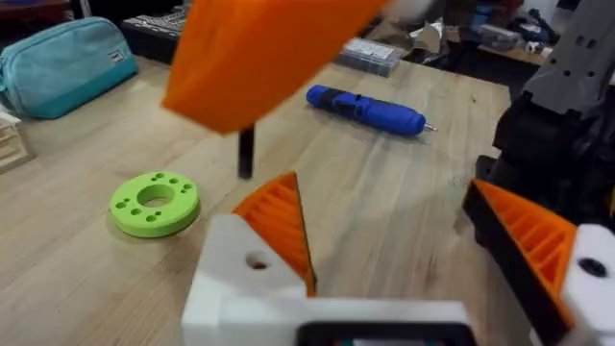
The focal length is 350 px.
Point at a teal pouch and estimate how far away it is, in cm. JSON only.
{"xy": [62, 58], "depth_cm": 50.8}
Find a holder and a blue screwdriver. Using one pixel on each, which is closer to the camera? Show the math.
Holder: at (179, 206), depth: about 36.5 cm
Blue screwdriver: at (365, 109), depth: about 57.0 cm
Compare the depths: 36.5 < 57.0
Answer: holder
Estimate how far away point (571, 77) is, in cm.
31.0
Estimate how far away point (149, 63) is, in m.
0.689
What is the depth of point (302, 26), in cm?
6.7
